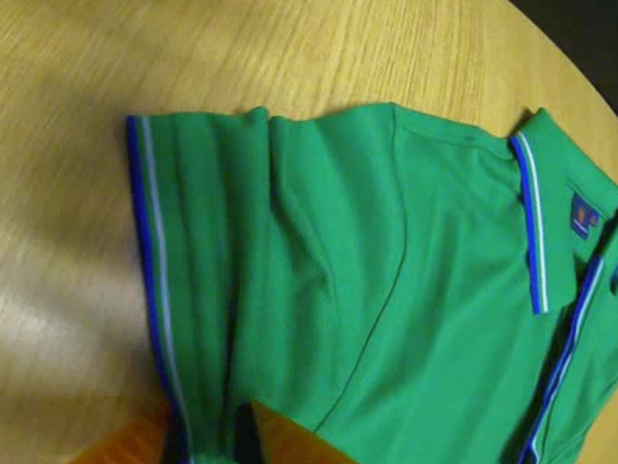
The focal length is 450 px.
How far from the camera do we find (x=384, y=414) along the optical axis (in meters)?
0.165

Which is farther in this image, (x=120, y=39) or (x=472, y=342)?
(x=472, y=342)

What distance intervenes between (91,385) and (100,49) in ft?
0.413

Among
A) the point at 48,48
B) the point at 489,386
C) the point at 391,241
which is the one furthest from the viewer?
the point at 489,386

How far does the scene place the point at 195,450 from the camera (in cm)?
12.3

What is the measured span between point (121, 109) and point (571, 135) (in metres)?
0.292

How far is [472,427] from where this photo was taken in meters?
0.192

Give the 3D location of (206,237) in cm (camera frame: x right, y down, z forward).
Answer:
(-3.2, 0.2, 13.6)

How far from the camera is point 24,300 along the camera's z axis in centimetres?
10.9

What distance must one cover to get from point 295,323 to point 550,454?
23.0 cm

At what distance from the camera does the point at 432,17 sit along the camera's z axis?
0.213 m

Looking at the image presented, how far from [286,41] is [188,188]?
8.3cm

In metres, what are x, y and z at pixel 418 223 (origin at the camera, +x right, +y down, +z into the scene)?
(0.045, -0.004, 0.180)

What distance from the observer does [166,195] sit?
0.432 ft

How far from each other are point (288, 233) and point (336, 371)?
2.33 inches

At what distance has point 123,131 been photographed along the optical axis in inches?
5.08

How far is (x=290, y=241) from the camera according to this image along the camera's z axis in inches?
5.93

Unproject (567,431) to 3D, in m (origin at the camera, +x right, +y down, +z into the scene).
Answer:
(0.185, 0.147, 0.238)

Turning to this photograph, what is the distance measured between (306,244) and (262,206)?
0.069 ft

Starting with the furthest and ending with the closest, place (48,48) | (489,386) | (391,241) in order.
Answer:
1. (489,386)
2. (391,241)
3. (48,48)

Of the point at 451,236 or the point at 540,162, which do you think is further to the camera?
the point at 540,162

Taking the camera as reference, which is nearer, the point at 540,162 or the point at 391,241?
the point at 391,241

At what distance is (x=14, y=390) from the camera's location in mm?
103
